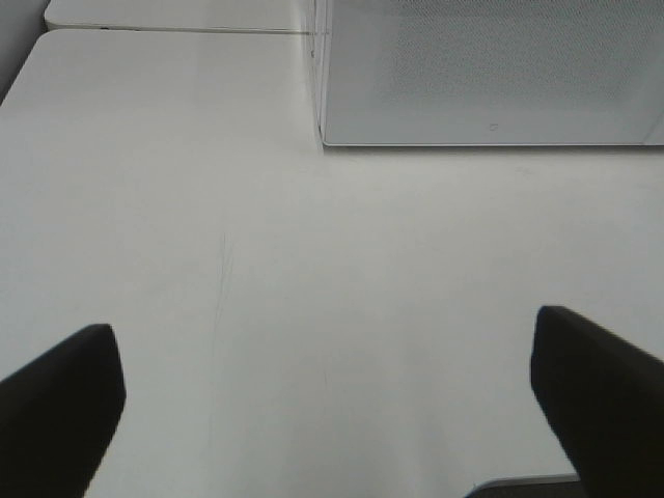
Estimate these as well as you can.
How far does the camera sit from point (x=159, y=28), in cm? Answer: 68.4
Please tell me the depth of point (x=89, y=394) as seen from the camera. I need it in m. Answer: 0.106
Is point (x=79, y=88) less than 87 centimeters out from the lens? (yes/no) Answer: yes
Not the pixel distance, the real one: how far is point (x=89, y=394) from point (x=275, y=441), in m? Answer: 0.266
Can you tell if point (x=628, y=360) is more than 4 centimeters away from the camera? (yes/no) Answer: yes
